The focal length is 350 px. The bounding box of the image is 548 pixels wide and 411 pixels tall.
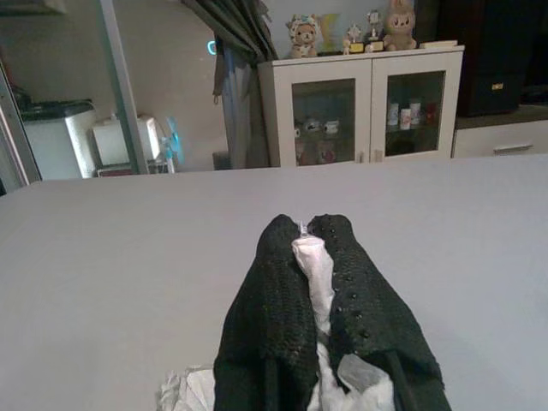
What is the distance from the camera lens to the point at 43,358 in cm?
21.5

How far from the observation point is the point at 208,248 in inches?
12.91

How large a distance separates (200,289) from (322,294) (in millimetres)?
219

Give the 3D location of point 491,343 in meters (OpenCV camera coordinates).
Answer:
(0.123, 0.080, 0.198)

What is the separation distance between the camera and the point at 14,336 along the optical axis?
235 millimetres

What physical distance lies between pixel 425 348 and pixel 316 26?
130.1cm

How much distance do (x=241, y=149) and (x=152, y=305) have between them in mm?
1107

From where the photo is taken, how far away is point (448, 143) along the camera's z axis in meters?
1.193

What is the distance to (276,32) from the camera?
1.206 meters

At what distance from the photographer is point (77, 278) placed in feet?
0.977

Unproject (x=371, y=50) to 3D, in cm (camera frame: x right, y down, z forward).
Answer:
(33.2, -54.7, 122.2)

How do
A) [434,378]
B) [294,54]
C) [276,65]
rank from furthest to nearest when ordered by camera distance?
[294,54], [276,65], [434,378]

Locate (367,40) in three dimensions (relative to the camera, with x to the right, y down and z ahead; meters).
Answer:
(0.330, -0.604, 1.264)

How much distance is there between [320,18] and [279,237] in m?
1.309

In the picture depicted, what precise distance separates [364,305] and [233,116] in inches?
52.58

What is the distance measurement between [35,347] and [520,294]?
0.325 metres

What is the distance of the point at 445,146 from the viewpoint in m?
1.196

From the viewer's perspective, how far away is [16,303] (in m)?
0.269

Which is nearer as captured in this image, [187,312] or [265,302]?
[265,302]

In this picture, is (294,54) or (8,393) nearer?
(8,393)

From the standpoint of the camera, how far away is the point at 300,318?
0.201 feet

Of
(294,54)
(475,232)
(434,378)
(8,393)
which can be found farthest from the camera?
(294,54)

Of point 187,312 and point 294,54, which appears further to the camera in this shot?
point 294,54
